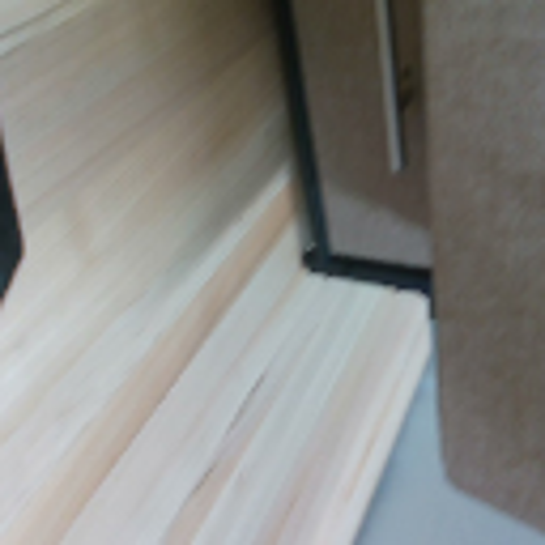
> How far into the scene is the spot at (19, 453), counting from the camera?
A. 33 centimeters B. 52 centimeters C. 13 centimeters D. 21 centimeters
A
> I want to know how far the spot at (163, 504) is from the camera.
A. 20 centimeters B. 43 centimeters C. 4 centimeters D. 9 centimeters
B
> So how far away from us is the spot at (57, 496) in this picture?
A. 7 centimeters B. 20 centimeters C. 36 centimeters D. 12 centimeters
C
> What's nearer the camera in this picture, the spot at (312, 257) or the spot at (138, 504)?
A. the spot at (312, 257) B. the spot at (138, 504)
B
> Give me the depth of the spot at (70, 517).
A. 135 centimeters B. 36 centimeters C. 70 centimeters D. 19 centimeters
B
